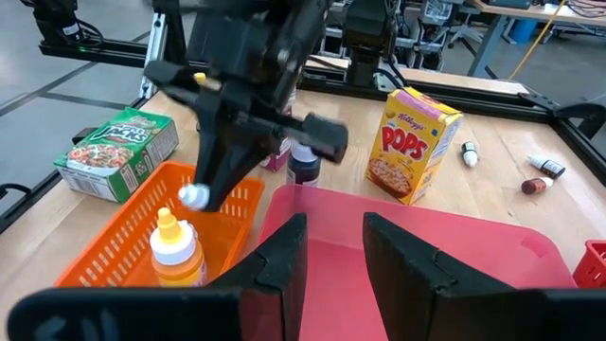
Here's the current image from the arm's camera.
1. Which way, left or right, should a helper shove the white cap located at <194, 193>, as seen by the camera, so the gap between it and the gripper shrinks? Format: JSON
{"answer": "right"}
2. In a photo editor, should I drag the small dark bottle located at <304, 161> right or left to bring it horizontally closer to the white cap located at <194, 193>? Format: JSON
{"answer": "left"}
